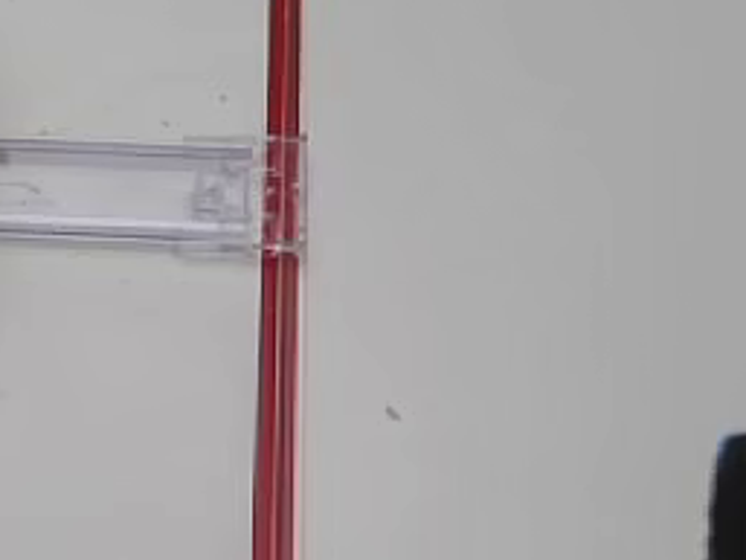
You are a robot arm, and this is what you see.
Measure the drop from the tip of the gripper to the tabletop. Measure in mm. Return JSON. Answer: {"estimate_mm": 220}
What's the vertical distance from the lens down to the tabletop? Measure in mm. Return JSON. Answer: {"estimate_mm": 336}
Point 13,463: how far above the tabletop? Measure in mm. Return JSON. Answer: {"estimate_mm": 0}
